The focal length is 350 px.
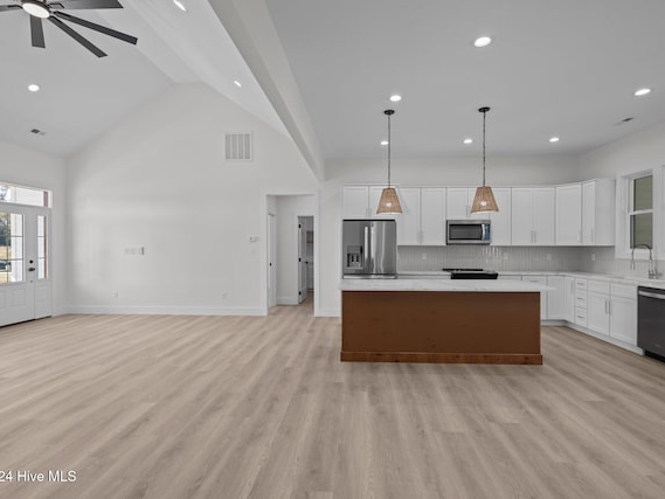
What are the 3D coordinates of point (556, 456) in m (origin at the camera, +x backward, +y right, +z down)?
(-2.14, 1.40, 1.29)

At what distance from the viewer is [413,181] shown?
6477 mm

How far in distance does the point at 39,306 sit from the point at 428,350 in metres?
6.87

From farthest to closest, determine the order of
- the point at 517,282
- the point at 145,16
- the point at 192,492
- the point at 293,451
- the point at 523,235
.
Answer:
the point at 523,235 → the point at 517,282 → the point at 145,16 → the point at 293,451 → the point at 192,492

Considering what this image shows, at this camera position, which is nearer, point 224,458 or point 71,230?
point 224,458

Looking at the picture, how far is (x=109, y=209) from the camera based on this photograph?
7.00 meters

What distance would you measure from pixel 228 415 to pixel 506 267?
17.6ft

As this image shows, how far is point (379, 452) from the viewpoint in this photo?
2218 mm

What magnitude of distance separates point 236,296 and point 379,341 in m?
3.67

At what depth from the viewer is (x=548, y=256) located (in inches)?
242

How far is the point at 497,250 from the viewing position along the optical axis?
6263 millimetres

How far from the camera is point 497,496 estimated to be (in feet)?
5.93

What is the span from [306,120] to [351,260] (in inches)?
106

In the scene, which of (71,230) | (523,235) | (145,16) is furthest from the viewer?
(71,230)

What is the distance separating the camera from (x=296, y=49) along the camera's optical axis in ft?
9.67

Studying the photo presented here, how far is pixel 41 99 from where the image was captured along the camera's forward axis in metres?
5.55

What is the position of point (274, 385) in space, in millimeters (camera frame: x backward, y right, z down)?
(-3346, -549, 1286)

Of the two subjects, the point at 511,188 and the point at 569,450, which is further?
the point at 511,188

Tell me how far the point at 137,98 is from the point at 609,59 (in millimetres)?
7102

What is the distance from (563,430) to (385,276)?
377 cm

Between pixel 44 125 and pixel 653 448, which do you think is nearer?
pixel 653 448

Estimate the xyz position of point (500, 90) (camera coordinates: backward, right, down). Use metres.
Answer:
(-3.66, 1.79, -1.68)

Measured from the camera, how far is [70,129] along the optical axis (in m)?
6.40
